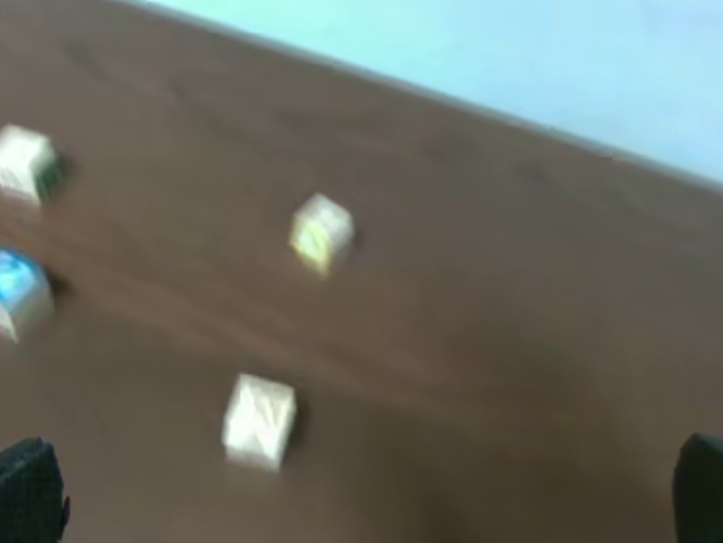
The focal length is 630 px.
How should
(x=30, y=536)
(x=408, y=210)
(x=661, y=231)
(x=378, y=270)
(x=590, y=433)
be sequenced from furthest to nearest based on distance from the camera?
1. (x=661, y=231)
2. (x=408, y=210)
3. (x=378, y=270)
4. (x=590, y=433)
5. (x=30, y=536)

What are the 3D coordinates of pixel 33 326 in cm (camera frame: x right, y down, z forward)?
(-19.2, 3.2, 36.8)

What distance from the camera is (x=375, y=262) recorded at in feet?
1.497

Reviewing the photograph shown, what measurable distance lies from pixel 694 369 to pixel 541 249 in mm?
140

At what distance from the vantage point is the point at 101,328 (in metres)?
0.377

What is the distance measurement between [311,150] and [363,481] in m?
0.279

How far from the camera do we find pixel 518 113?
0.632 meters

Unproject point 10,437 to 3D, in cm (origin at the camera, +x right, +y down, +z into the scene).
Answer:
(-18.2, 8.6, 32.6)

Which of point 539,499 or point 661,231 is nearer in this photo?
point 539,499

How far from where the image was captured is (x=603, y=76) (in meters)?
0.587

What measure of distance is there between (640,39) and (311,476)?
0.472m

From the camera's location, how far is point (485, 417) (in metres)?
0.393

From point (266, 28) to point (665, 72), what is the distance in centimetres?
38.4

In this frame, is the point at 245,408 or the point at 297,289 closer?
the point at 245,408

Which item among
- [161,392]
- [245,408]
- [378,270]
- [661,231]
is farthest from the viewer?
[661,231]

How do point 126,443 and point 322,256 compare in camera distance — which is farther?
point 322,256

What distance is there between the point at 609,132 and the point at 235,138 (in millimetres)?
370

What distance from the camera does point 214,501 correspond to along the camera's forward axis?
32.8 cm

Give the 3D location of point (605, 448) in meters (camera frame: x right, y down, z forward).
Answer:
(0.153, 0.111, 0.397)

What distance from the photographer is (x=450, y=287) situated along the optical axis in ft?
1.497

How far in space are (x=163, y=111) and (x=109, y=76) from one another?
64 mm

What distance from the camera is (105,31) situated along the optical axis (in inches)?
22.35

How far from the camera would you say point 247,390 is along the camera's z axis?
0.338 meters
